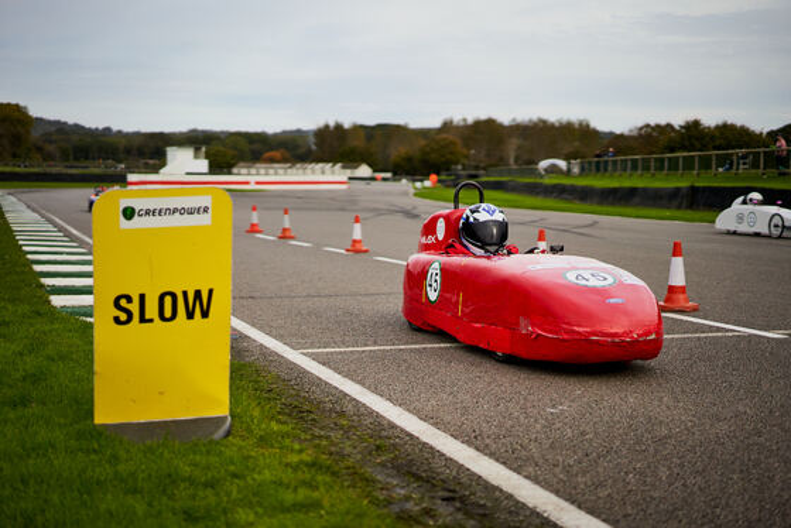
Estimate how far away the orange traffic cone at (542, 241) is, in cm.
1087.1
